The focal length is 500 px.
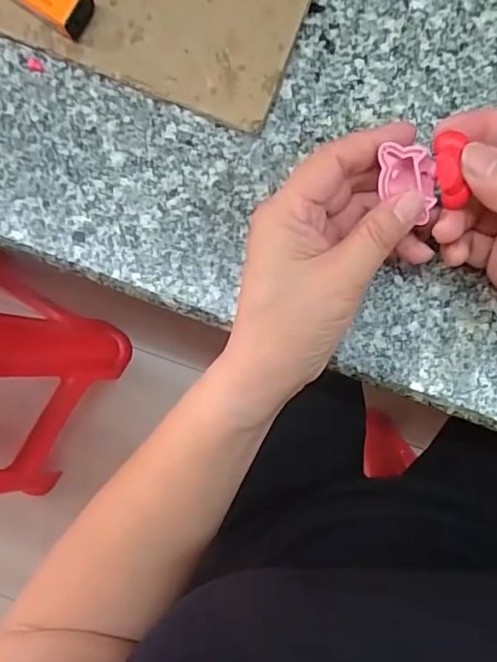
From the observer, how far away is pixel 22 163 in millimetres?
321

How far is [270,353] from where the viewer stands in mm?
232

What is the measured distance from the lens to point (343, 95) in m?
0.30

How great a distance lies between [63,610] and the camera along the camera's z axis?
26.5 centimetres

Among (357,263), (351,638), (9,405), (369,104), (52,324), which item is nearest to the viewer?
(351,638)

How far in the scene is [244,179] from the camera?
11.88 inches

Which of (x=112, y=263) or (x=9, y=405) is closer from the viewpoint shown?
(x=112, y=263)

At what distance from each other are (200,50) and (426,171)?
0.15 metres

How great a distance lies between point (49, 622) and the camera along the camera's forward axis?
0.27 meters

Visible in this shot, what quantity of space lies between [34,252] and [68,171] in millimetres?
50

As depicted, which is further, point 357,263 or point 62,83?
point 62,83

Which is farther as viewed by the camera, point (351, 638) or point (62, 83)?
point (62, 83)

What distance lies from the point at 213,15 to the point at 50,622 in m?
0.34

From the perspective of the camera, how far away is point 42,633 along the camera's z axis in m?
0.26

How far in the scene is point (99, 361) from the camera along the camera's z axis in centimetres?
103.1

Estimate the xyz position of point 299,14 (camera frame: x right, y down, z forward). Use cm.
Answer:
(3.0, -16.6, 30.2)

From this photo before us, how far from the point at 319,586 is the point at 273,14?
0.30 metres

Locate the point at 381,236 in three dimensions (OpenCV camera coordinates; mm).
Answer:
(62, -41, 233)

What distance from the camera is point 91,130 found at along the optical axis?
0.32 metres

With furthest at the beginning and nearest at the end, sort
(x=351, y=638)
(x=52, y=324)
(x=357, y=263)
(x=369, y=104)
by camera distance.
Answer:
(x=52, y=324)
(x=369, y=104)
(x=357, y=263)
(x=351, y=638)

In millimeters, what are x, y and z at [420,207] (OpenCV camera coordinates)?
(79, -54, 233)

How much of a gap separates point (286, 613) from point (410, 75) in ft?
0.93
